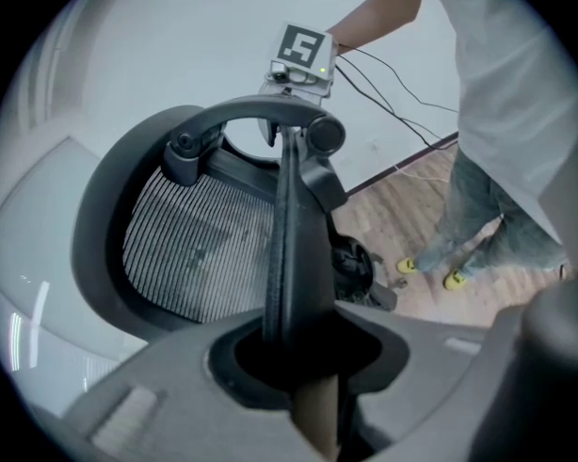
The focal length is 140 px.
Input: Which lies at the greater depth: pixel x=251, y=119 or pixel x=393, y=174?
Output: pixel x=393, y=174
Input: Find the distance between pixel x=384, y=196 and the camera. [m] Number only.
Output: 0.994
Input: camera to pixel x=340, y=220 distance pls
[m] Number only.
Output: 1.194
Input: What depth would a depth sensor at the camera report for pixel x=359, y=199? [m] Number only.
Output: 1.145
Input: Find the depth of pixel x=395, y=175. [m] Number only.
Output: 0.978
